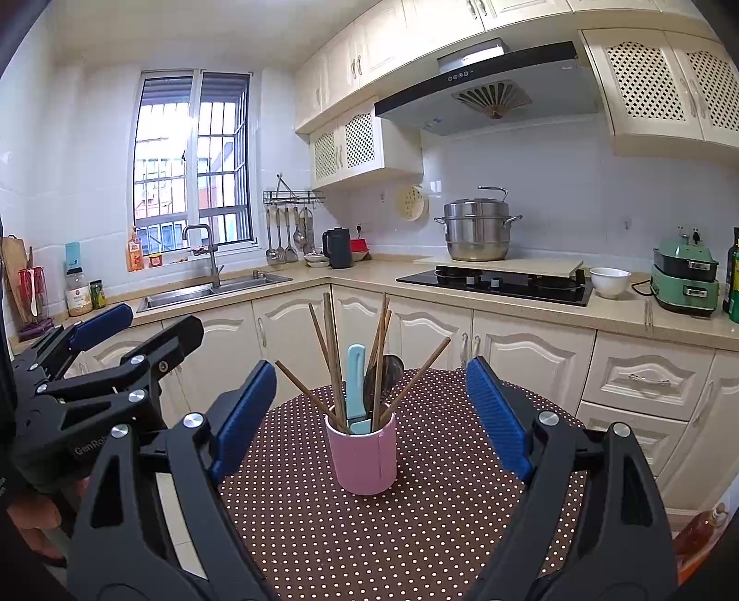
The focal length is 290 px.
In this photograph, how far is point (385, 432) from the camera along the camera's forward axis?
280mm

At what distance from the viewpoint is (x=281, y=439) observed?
0.397 m

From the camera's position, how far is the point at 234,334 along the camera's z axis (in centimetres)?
114.3

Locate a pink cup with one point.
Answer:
[363,456]

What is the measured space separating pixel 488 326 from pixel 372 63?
1.332m

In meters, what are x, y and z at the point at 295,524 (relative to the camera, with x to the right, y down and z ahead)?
(-0.089, 0.280, 0.236)

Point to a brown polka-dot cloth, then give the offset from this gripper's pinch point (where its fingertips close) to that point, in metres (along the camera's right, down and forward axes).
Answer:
[439, 518], offset (0.077, 0.232, 0.110)

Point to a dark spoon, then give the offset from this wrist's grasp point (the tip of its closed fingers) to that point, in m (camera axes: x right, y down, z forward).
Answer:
(393,370), offset (0.025, 0.066, 0.204)

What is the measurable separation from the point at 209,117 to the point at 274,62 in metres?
0.628

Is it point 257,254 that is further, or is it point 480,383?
point 257,254

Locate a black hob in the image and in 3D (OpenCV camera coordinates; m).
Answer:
(499, 282), at (0.432, -0.009, 0.894)

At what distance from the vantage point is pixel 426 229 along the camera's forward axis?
165.3 cm

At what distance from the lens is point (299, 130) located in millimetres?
1753

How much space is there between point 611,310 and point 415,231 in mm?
1275

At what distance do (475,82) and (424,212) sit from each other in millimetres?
919

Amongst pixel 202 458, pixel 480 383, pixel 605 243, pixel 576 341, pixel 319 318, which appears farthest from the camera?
pixel 319 318

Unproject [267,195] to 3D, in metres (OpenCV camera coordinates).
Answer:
(-0.686, -0.588, 1.723)

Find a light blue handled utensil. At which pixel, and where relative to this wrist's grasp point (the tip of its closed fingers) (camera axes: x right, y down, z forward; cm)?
(357, 386), offset (-1.8, 8.5, 19.6)

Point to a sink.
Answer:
[217,291]

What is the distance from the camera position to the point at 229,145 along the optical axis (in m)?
1.625

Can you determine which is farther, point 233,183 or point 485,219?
point 233,183

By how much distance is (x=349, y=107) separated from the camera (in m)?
1.455

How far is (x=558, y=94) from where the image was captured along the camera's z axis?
0.726 m
